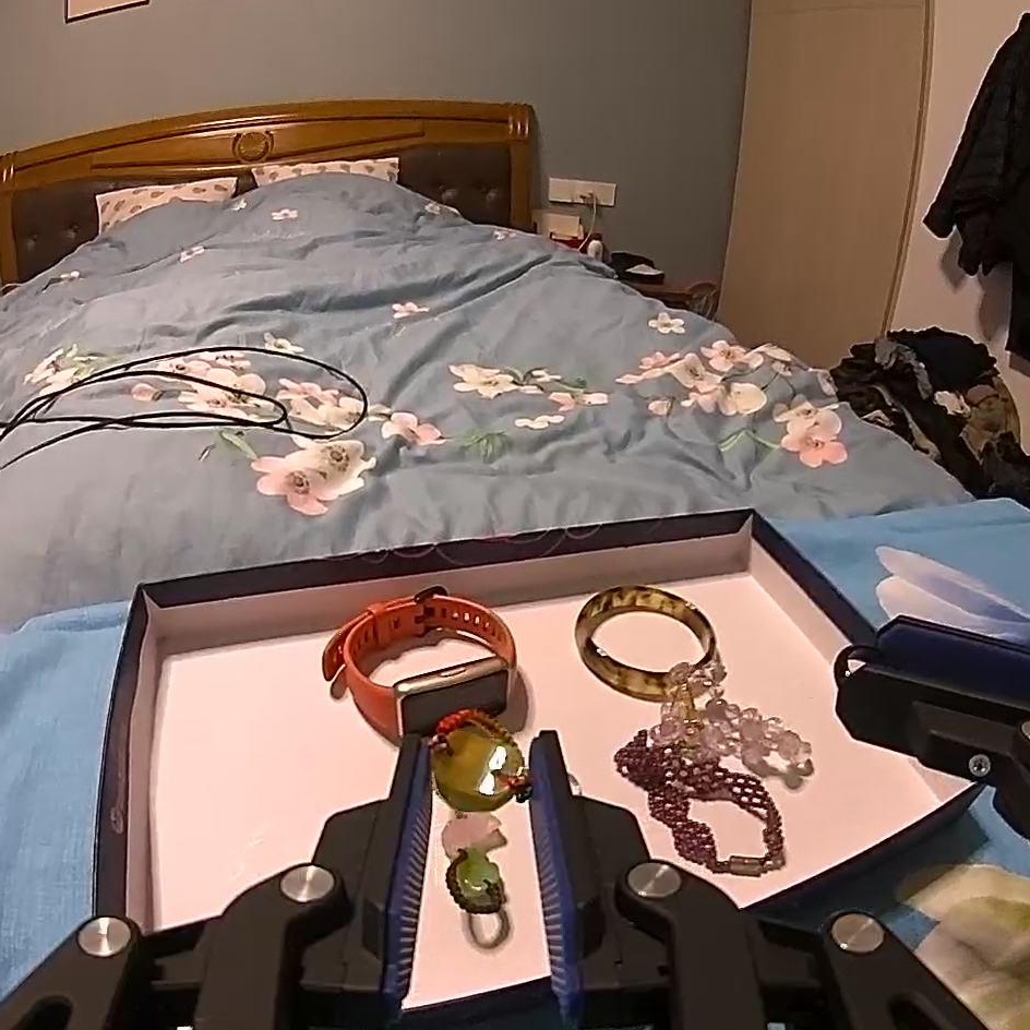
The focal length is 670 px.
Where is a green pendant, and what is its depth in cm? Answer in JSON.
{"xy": [475, 765], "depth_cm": 12.1}
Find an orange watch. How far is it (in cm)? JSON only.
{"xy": [408, 706], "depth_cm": 22.7}
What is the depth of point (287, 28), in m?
1.52
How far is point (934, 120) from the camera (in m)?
1.20
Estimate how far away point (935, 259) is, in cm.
138.7
